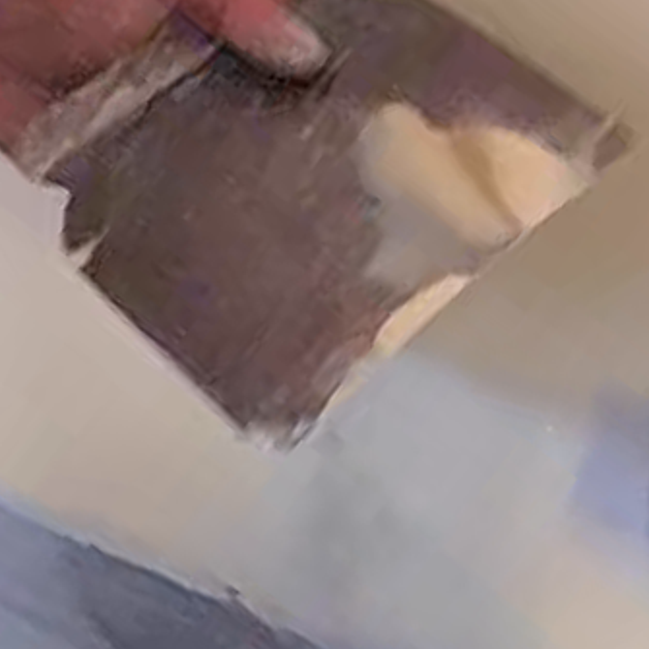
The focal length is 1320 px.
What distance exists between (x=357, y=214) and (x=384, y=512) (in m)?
0.200

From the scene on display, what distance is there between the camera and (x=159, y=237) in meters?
0.319

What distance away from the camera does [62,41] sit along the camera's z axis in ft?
1.156

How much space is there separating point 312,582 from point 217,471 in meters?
0.058

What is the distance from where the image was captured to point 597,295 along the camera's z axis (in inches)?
15.49

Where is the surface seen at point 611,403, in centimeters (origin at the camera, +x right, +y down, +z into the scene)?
(9.0, 2.5, 40.9)

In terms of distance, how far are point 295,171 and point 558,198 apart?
0.065 meters

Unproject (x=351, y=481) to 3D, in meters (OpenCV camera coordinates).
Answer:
(0.010, 0.058, 0.494)

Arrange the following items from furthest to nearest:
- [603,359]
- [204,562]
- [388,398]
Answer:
1. [204,562]
2. [388,398]
3. [603,359]

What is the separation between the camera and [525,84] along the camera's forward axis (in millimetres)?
329

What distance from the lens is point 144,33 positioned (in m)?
0.347

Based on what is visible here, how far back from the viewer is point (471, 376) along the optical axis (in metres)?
0.440

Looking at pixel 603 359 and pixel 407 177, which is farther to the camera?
pixel 603 359

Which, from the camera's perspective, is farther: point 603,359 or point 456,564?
point 456,564

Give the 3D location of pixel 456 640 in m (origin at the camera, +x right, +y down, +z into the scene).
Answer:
(0.049, 0.117, 0.489)

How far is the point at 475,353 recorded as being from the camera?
434 mm

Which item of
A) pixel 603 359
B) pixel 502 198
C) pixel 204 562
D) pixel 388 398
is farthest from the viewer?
pixel 204 562

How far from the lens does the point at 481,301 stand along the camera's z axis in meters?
0.420

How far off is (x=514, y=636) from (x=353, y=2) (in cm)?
23.8

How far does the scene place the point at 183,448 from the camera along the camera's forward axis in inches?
21.18

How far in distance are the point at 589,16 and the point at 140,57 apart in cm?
12.6

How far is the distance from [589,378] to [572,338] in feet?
0.048
